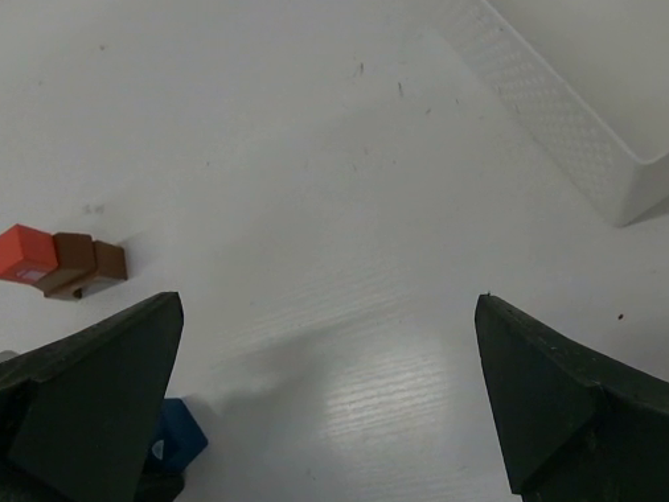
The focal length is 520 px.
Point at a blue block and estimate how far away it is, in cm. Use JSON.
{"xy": [180, 441], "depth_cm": 34.6}
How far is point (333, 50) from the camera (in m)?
0.398
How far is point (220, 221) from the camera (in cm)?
39.9
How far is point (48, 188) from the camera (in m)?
0.479
